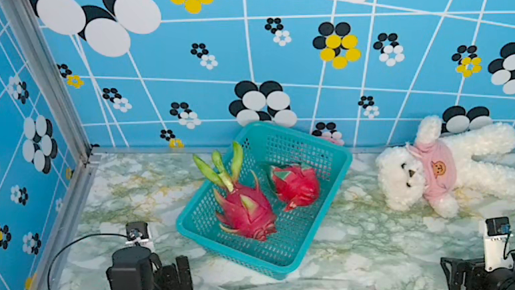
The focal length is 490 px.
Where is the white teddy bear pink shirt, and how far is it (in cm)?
(439, 164), 107.8 cm
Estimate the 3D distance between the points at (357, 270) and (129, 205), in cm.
53.7
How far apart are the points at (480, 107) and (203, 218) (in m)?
0.70
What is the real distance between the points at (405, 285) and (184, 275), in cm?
44.2
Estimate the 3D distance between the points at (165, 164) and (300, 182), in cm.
37.0
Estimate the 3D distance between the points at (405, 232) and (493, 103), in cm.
37.9
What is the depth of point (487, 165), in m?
1.10
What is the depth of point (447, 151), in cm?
109.4
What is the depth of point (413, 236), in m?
1.07
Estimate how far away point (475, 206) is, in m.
1.13
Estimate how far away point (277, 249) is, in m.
1.05
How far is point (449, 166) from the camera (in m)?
1.08
